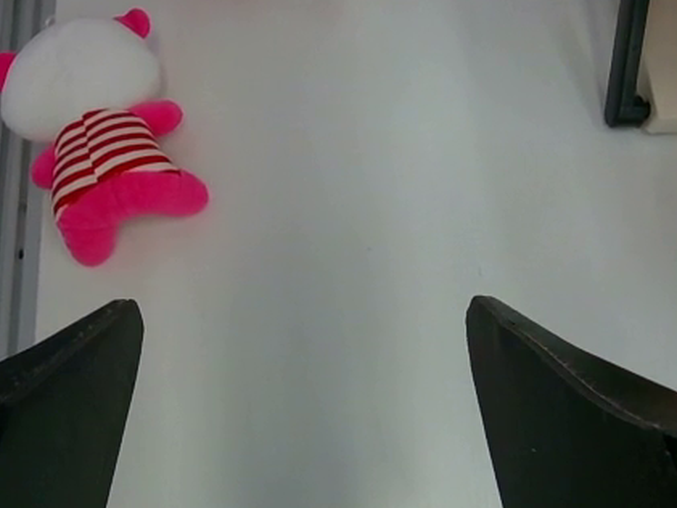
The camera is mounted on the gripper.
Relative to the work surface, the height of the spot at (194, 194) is 22 millimetres.
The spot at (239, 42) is 0 millimetres above the work surface.
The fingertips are 321 millimetres off the work surface.
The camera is 467 millimetres above the work surface.
